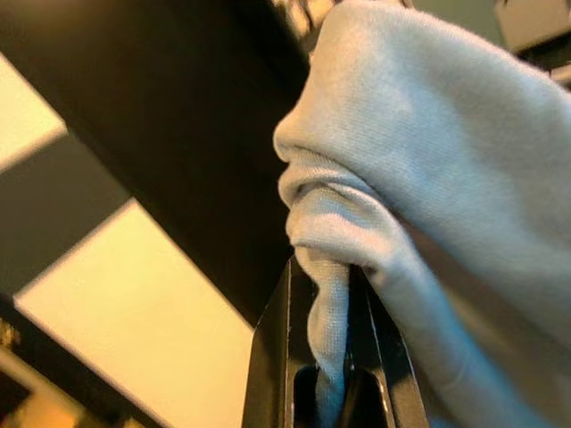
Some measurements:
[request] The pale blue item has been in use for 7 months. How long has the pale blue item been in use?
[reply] 7 months
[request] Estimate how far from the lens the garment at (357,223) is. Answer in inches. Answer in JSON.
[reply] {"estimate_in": 3}
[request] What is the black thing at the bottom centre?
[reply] It is the robot's or hand-held gripper.
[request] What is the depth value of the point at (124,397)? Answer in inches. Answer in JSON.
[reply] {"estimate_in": 34}
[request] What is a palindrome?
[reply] A palindrome is a word or phrase that reads the same forwards and backwards.
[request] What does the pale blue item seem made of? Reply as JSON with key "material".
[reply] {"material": "fabric"}
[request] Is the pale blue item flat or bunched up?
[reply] Bunched up and creased
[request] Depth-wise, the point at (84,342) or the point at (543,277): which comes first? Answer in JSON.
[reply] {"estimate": "point at (543,277)"}
